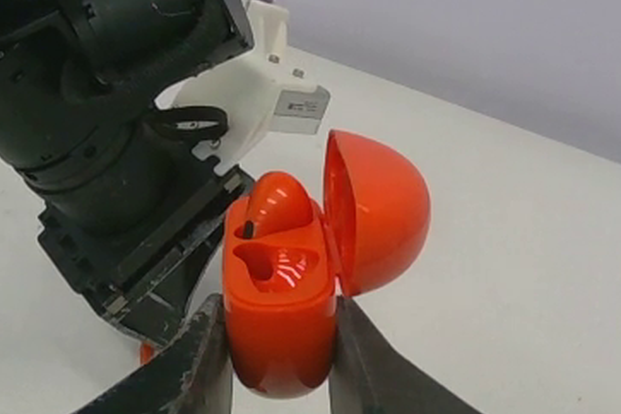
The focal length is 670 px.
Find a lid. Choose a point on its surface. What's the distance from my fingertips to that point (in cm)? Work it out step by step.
Where the fingertips would meet: at (283, 311), depth ≈ 14.9 cm
Lid: at (377, 194), depth ≈ 11.3 cm
Forward = object depth - fingertip depth = 11.3 - 14.9 = -3.6 cm
Right of the fingertips ≈ 1.6 cm
Down from the fingertips ≈ -2.4 cm
Distance = √(forward² + right² + down²) = √((-3.6)² + 1.6² + (-2.4)²) = 4.6 cm
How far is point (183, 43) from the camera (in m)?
0.235
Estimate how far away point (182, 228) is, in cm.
32.0
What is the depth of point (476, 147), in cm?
62.4
